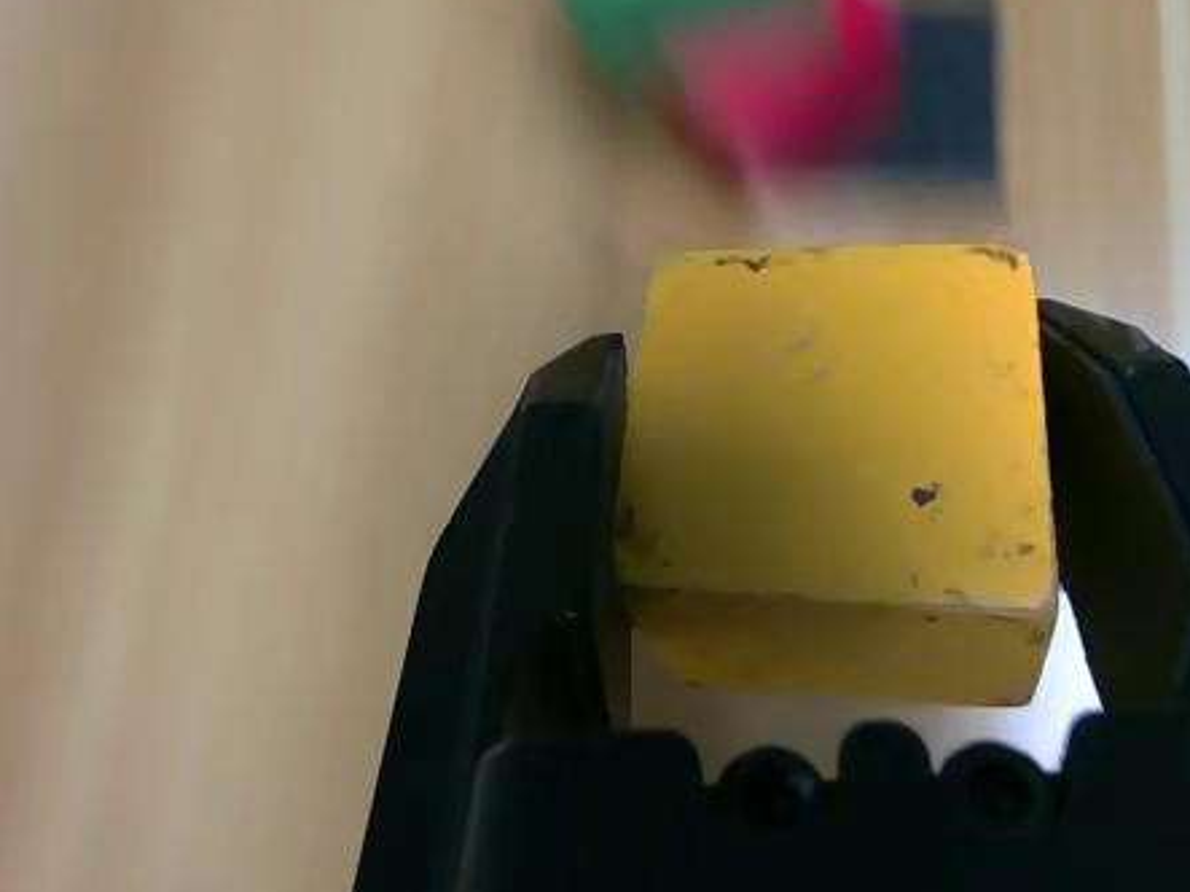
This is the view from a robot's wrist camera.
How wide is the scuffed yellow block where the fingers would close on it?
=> 3.9 cm
